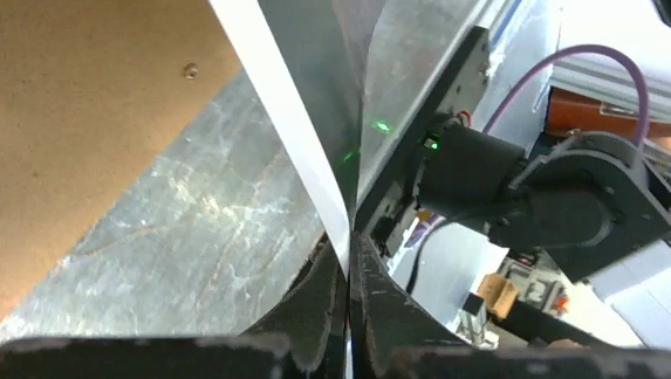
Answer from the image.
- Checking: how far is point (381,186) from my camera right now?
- 31.6cm
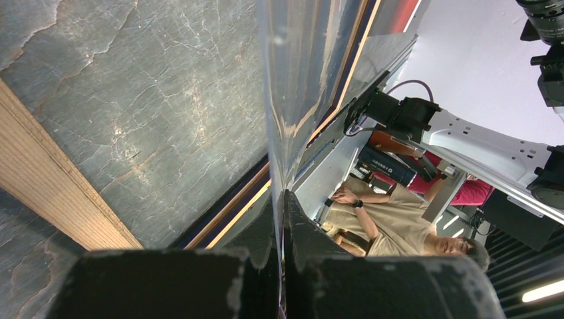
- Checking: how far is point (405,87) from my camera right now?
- 91.4cm
